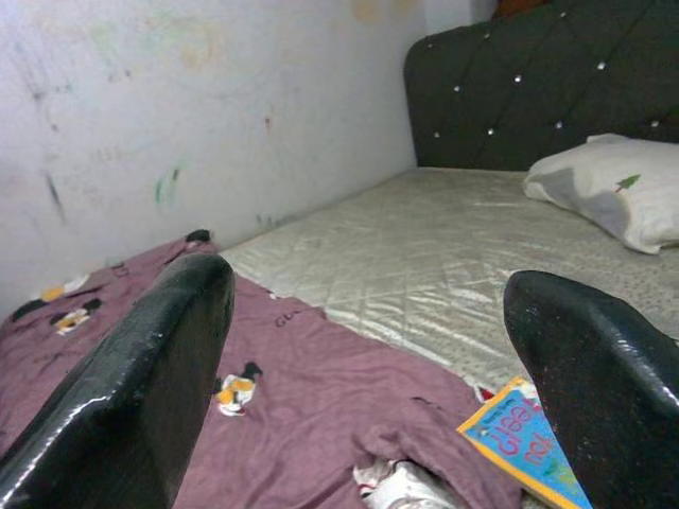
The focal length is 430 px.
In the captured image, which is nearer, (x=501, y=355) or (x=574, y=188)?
(x=501, y=355)

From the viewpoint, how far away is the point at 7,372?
964 mm

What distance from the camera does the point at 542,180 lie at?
4.226ft

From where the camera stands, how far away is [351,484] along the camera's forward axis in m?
0.538

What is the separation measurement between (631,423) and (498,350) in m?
0.721

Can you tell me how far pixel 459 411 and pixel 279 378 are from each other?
1.053 ft

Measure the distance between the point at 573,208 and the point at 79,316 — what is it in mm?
1348

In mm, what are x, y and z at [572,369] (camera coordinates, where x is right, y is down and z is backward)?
(41, 21, -76)

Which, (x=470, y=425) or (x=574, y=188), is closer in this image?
(x=470, y=425)

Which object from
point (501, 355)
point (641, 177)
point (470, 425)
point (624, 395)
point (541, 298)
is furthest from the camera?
point (641, 177)

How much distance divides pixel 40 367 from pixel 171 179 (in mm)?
673

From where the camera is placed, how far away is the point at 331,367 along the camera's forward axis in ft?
2.448

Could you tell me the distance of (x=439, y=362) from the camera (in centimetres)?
73.9

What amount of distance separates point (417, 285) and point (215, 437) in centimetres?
53.7

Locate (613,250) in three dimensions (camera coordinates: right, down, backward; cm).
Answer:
(60.7, -0.7, -95.6)

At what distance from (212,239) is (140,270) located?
0.912 feet

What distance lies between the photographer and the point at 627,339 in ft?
0.215

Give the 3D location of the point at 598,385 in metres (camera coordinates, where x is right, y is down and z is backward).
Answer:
(0.042, 0.021, -0.069)

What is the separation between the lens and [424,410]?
0.565 m

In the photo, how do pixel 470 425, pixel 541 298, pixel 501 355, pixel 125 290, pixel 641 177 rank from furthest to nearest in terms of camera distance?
pixel 125 290, pixel 641 177, pixel 501 355, pixel 470 425, pixel 541 298

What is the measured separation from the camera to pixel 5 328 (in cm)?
112.9

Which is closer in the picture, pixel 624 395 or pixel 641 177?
pixel 624 395

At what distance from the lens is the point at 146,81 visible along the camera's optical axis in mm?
1296
